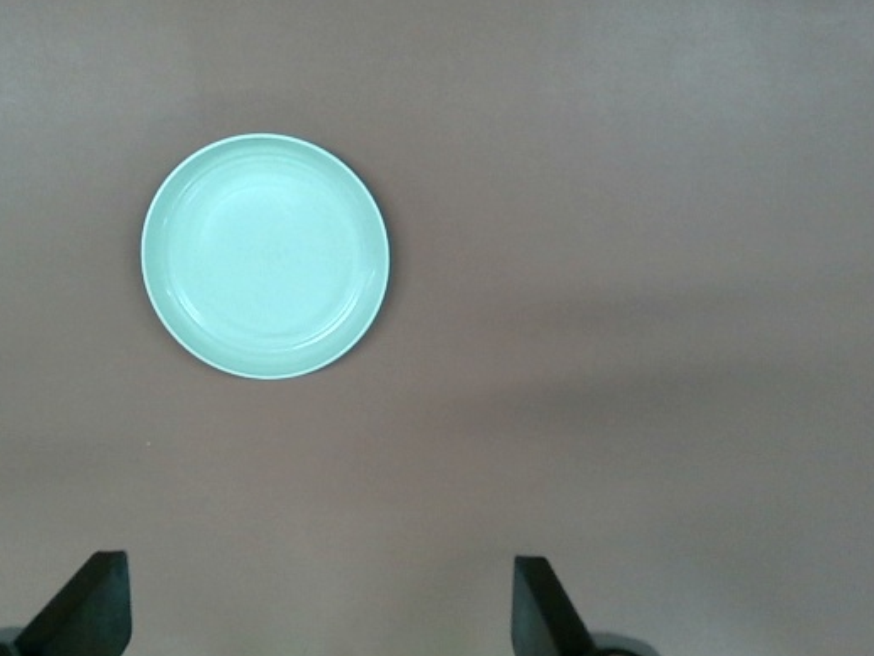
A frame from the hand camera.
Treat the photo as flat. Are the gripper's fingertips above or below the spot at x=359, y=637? Above.
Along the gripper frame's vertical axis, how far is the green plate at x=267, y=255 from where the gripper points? Up: 8.0 centimeters.
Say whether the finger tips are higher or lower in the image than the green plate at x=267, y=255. Lower.
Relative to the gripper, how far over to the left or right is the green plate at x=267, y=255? Left: 7.1 centimeters.
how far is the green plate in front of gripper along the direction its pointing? 39.3 centimeters.
